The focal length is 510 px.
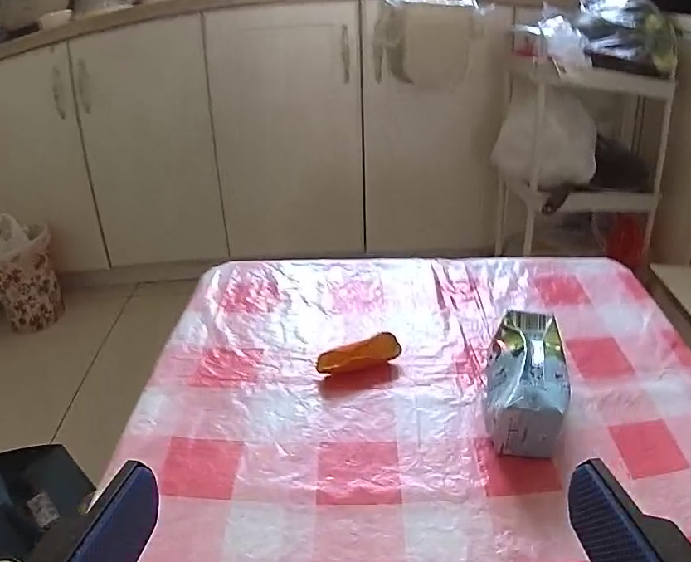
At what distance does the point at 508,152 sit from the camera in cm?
106.1

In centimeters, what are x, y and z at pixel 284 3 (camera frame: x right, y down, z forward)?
(-14.5, -64.7, 105.9)

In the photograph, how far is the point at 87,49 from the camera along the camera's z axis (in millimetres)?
1075

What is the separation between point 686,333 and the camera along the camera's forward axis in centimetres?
78.5

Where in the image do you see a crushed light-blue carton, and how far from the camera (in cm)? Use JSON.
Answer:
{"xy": [527, 393], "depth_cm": 31.5}

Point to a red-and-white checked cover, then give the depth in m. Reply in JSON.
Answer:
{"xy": [365, 530], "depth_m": 0.281}

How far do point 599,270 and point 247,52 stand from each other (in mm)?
941

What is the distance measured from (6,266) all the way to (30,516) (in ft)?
2.399

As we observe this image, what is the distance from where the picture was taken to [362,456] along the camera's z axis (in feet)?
1.099

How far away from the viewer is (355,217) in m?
1.328

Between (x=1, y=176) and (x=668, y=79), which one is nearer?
(x=668, y=79)

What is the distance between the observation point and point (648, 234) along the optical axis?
3.609 feet

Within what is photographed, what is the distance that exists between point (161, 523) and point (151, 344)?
38.50 inches

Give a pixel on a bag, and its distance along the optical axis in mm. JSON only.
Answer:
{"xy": [21, 278], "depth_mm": 1169}

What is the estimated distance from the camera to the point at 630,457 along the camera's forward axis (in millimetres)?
311

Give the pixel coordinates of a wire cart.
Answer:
(596,77)

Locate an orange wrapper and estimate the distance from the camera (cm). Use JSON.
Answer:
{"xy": [359, 354], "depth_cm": 41.1}

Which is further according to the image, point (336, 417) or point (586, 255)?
point (586, 255)

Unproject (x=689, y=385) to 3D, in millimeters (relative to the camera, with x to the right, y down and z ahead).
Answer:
(303, 87, 368)

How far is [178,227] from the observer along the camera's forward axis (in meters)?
1.338

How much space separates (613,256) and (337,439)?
1062 millimetres

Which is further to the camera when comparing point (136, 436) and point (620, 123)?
point (620, 123)
